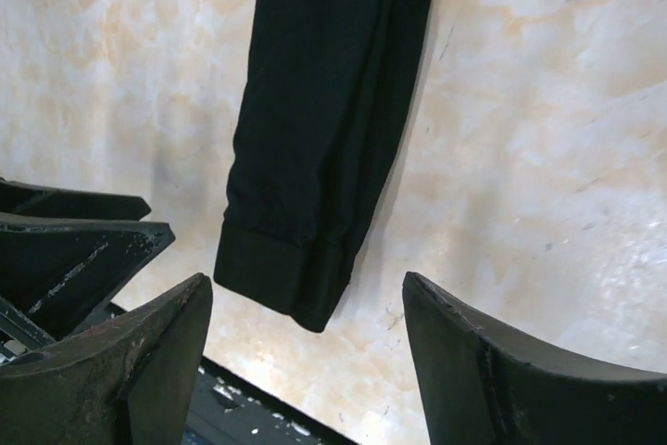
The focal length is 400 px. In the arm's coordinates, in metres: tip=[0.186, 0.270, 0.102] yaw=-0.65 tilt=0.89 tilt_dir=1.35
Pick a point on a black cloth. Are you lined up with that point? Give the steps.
Black cloth: at (335, 48)
Going straight down, the gripper lands at: (380, 249)
Offset right in the image ≈ -0.015 m
Offset up in the image ≈ 0.104 m
Image right, in the arm's axes = (cos(yaw), sin(yaw)) = (cos(-0.65), sin(-0.65)) = (0.796, -0.605)
Image up, in the arm's axes = (-sin(yaw), cos(yaw)) = (0.605, 0.796)
Move = offset right · image right + offset up · image up = -0.015 · (0.796, -0.605) + 0.104 · (0.605, 0.796) = (0.051, 0.092) m
Goal = tip + move = (0.186, 0.270) + (0.051, 0.092) = (0.237, 0.362) m
Distance to move = √(0.051² + 0.092²) = 0.105 m
Lined up (within 0.02 m)? 0.105 ≥ 0.02, so no
